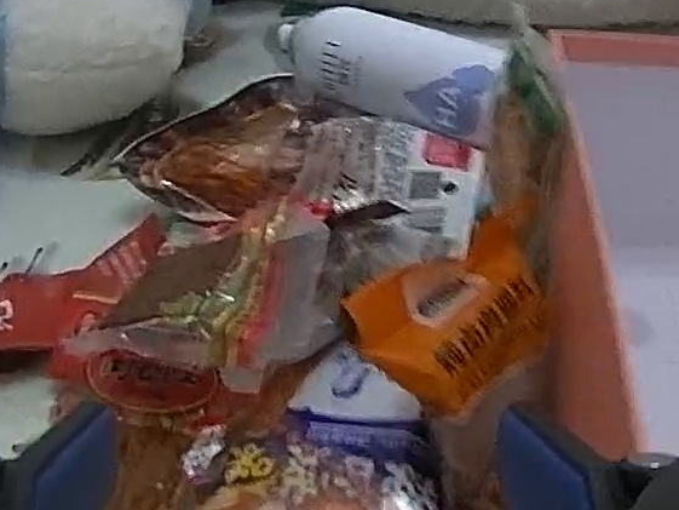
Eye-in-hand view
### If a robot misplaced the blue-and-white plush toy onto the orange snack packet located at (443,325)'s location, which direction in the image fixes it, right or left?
Left.

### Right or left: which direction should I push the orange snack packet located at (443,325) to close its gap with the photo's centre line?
Left.

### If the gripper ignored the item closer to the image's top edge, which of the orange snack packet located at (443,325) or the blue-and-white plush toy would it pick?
The orange snack packet.

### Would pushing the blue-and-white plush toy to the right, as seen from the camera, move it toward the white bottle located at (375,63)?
Yes.

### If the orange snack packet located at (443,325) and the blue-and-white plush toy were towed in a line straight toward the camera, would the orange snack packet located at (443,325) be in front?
Yes.

